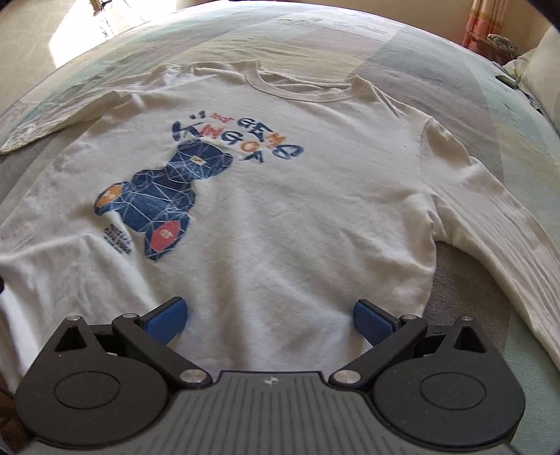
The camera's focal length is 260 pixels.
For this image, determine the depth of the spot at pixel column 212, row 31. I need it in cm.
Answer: The depth is 49.7 cm.
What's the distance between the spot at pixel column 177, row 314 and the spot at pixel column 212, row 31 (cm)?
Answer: They're about 69.5 cm apart.
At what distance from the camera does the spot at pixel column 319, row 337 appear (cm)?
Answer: Around 13.7 cm.
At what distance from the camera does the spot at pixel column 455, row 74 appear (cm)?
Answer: The depth is 37.6 cm.
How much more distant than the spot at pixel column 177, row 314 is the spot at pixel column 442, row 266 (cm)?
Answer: It's 3.8 cm deeper.
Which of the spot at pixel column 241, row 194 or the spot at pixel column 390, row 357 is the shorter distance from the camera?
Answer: The spot at pixel column 390, row 357 is the nearer one.
